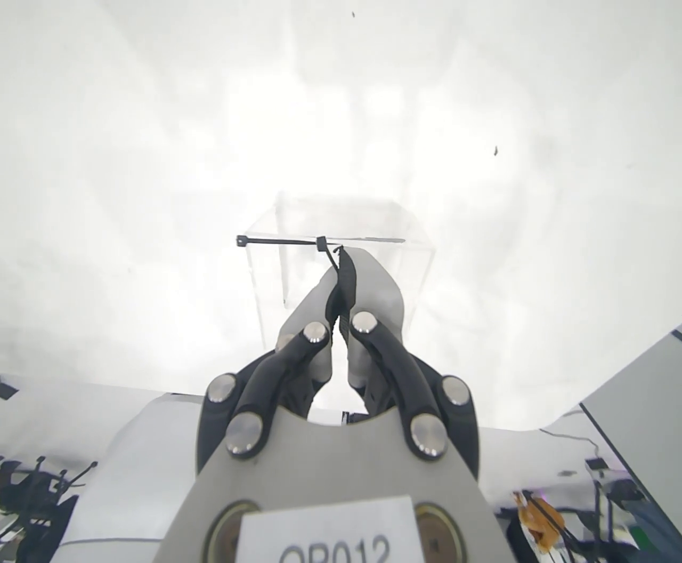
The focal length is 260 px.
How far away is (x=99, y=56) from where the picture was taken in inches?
4.30

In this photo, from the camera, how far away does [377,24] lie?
10.0 cm

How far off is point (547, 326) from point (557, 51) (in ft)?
0.597

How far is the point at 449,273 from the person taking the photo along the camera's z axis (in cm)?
17.1

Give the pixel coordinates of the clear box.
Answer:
(404, 251)

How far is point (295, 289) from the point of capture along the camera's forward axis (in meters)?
0.184

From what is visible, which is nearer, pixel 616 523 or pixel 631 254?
pixel 631 254

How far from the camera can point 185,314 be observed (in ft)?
0.668

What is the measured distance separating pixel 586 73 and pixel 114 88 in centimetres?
22.2

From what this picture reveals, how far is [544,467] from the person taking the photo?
221.4 centimetres

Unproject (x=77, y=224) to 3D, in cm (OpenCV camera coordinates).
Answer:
(-18.3, -3.1, 16.0)

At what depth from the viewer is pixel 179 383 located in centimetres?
26.6

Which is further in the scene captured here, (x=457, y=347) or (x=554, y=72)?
(x=457, y=347)

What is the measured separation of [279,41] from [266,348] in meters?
0.216

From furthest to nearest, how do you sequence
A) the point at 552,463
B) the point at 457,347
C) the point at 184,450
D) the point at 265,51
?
the point at 552,463 → the point at 184,450 → the point at 457,347 → the point at 265,51

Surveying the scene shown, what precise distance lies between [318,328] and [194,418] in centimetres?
53.4

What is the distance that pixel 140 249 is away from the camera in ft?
0.554

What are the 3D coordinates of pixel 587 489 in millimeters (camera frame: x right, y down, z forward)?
(2453, 2222, 2404)
